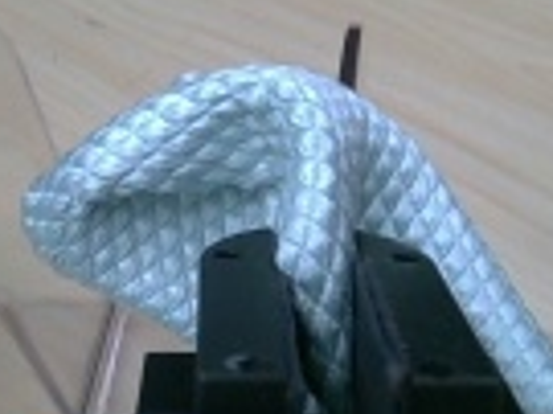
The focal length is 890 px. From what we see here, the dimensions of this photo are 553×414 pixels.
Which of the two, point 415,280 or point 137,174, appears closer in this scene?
point 415,280

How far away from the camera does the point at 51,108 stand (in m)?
0.360

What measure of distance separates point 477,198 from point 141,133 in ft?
0.690

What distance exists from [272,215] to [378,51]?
258 millimetres

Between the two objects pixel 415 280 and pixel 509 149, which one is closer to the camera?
pixel 415 280

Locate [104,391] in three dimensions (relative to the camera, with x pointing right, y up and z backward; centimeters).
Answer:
(-5.3, -5.7, -26.9)

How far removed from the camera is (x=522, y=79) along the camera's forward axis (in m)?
0.349

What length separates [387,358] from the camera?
79 mm

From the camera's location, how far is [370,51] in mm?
368

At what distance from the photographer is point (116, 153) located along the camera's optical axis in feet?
0.390

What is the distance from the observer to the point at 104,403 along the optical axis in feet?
0.871

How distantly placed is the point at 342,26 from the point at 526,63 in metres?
0.077

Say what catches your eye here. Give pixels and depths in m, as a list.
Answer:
- cloth (256, 170): 0.119 m

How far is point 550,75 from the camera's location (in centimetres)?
34.9

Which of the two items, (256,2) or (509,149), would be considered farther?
(256,2)

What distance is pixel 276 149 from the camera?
11.6 cm

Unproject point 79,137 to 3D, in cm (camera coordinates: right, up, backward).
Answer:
(-7.8, 2.7, -34.7)

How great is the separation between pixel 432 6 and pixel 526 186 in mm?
109
